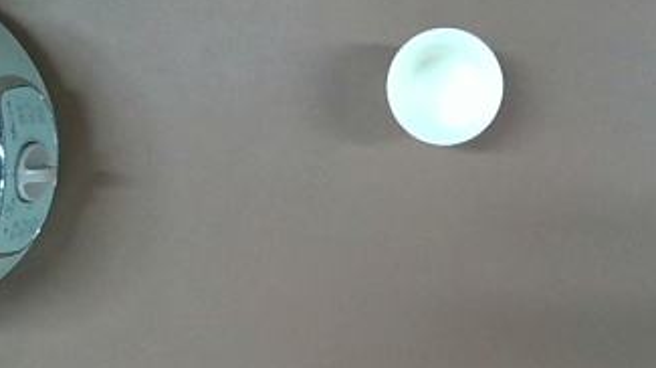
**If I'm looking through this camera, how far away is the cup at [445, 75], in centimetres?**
Roughly 53.9 cm.

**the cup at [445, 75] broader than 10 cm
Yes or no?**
No.

